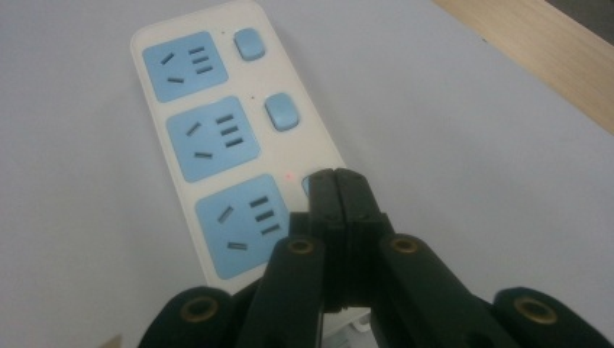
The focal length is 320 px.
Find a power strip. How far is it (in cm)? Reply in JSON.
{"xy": [210, 138], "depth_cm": 13.9}
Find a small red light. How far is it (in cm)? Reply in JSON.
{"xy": [288, 176], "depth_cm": 13.5}
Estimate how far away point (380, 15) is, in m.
0.210
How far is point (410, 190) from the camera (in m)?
0.168
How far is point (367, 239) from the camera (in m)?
0.080
